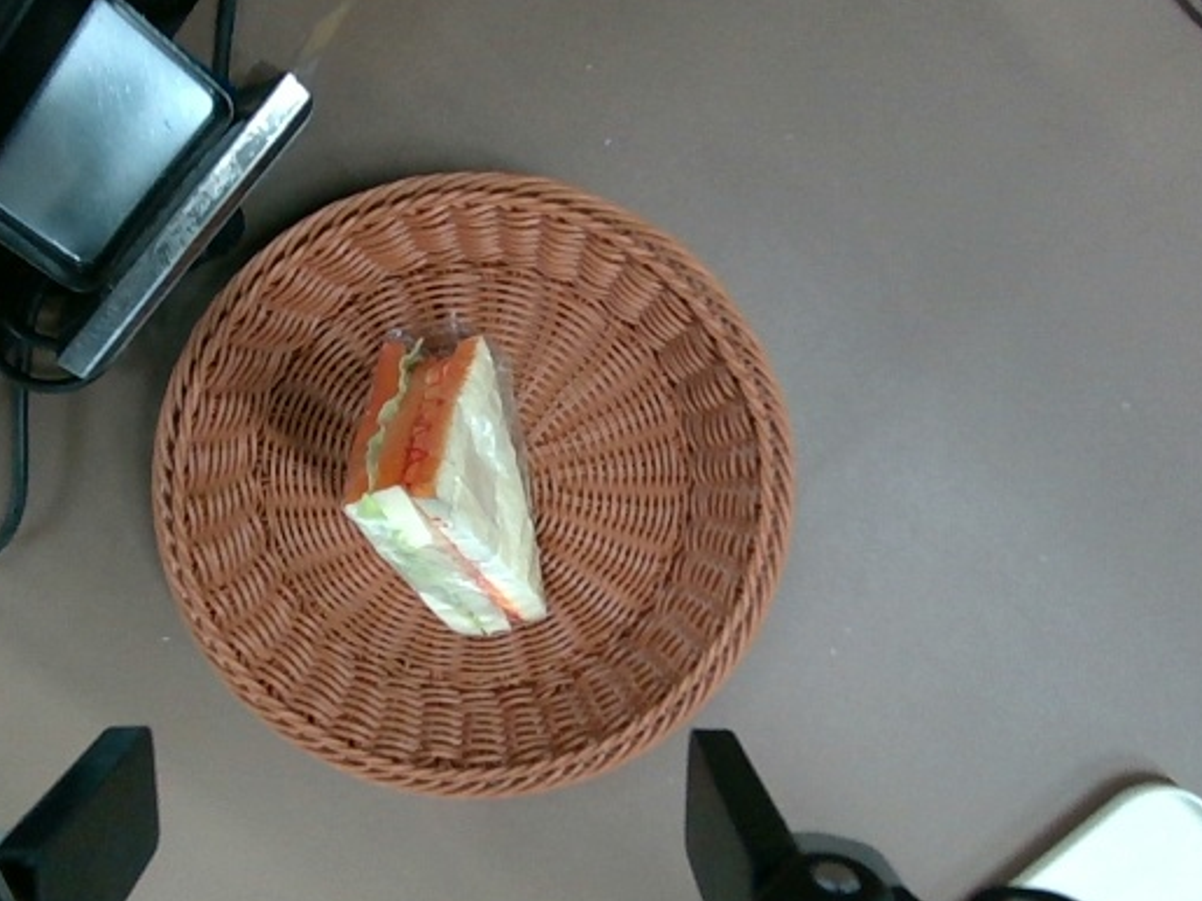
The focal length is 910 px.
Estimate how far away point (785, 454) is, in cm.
40.7
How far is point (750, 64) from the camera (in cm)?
43.2
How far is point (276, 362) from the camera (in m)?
0.43
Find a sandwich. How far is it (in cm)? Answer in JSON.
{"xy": [444, 489], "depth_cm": 33.2}
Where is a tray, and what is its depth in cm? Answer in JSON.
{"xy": [1172, 862], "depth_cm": 50.9}
